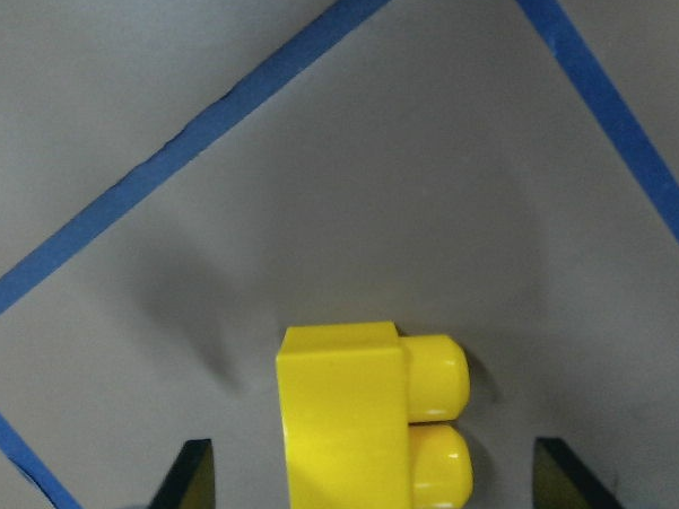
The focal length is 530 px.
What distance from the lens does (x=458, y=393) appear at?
0.169 m

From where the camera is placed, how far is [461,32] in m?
0.161

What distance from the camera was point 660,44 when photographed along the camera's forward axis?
16.0cm

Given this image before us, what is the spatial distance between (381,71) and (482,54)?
3.1 centimetres

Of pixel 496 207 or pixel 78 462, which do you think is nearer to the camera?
pixel 496 207

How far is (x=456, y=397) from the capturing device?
16.9cm

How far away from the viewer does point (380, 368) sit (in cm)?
15.8

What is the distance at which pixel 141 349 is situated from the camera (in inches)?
7.48

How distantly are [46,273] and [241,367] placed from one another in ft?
0.246

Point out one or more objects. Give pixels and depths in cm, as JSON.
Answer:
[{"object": "yellow brick", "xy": [349, 432], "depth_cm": 16.1}]

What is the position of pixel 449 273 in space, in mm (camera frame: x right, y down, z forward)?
(37, 6, 178)

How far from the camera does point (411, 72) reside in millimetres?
164

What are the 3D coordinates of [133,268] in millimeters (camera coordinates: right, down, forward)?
(-71, 5, 183)

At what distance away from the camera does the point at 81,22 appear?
16.6cm

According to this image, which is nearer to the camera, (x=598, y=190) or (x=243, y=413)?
(x=598, y=190)

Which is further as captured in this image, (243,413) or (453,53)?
(243,413)

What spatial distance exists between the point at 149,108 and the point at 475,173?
107 mm

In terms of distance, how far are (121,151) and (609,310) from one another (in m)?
0.171
